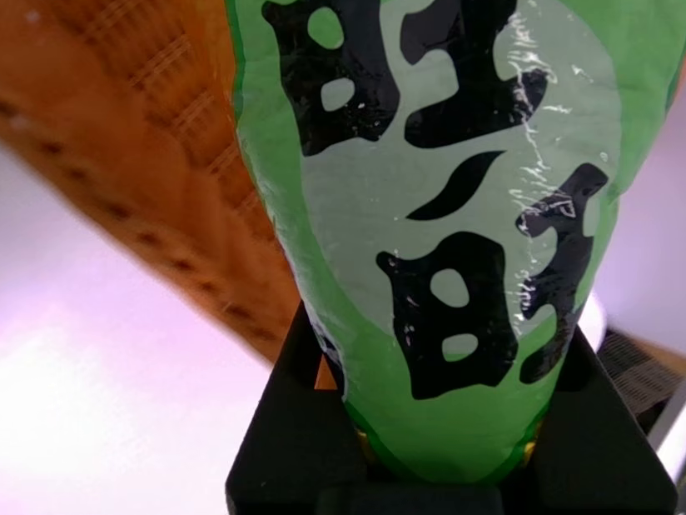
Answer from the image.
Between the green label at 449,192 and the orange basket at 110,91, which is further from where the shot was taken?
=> the orange basket
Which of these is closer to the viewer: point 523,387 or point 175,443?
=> point 523,387
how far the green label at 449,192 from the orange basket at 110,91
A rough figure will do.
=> 20 cm
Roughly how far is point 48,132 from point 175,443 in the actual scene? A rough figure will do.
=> 18 cm
